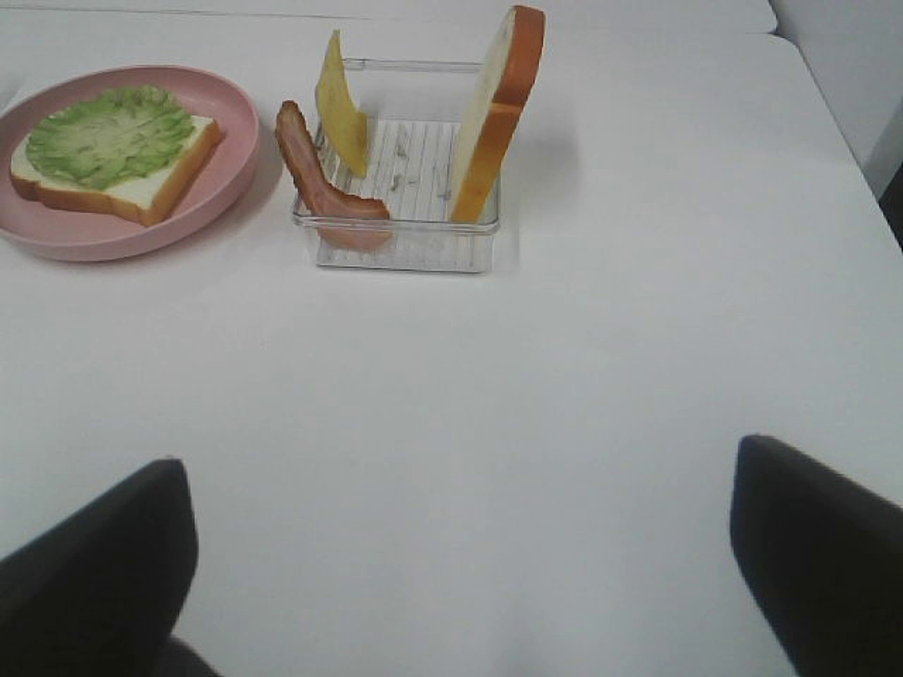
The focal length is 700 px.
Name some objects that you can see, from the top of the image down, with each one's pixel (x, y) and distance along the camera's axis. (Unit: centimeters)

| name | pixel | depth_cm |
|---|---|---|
| bread slice | [508, 71] | 41.7 |
| yellow cheese slice | [344, 126] | 53.8 |
| bacon strip | [297, 147] | 44.7 |
| bread slice | [148, 200] | 48.9 |
| pink plate | [43, 232] | 49.5 |

